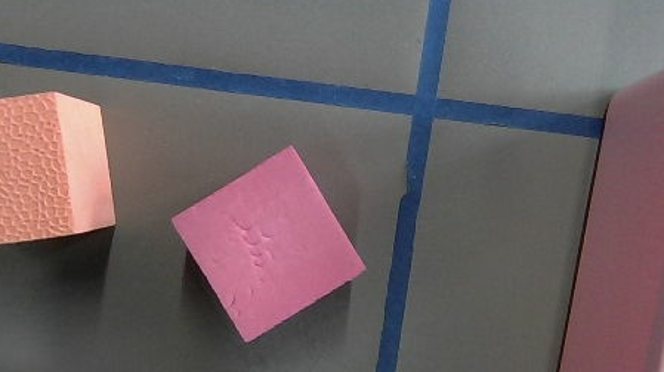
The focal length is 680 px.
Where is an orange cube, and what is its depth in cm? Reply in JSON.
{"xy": [15, 166], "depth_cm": 28.5}
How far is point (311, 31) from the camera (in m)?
0.336
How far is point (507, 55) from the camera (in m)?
0.334
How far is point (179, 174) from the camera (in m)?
0.343
